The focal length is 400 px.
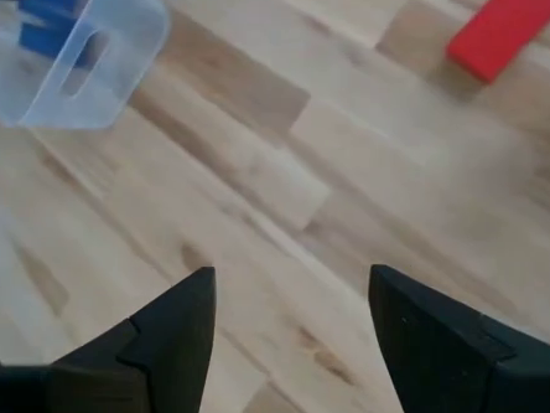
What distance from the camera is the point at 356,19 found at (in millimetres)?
267

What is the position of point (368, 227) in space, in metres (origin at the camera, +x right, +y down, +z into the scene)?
(0.060, 0.014, 0.263)

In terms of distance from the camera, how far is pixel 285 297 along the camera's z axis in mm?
286

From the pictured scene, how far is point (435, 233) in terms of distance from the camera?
248mm

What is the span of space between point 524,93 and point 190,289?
0.227 metres

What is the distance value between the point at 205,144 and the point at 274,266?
108 mm

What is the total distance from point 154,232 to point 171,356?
0.275 m

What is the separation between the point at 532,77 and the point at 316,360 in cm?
21.6

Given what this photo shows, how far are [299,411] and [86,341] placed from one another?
210mm

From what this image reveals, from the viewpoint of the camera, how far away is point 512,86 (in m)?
0.232

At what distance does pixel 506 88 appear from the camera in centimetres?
23.3

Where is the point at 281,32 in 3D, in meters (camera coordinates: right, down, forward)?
(0.005, -0.123, 0.287)

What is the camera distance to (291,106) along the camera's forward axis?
284 mm

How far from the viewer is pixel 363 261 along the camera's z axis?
26.4 centimetres

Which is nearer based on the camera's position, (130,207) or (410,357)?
(410,357)

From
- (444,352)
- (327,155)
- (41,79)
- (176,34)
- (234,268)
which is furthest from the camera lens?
(41,79)

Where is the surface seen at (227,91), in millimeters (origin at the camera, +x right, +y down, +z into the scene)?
(-36, -87, 304)

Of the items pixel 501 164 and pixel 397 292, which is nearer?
pixel 397 292

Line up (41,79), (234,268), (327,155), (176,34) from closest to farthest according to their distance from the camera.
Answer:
1. (327,155)
2. (234,268)
3. (176,34)
4. (41,79)

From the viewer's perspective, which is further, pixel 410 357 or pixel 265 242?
pixel 265 242

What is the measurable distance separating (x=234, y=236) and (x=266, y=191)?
0.042 metres

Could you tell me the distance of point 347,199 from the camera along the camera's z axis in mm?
269

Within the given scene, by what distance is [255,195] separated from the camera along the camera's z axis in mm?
295
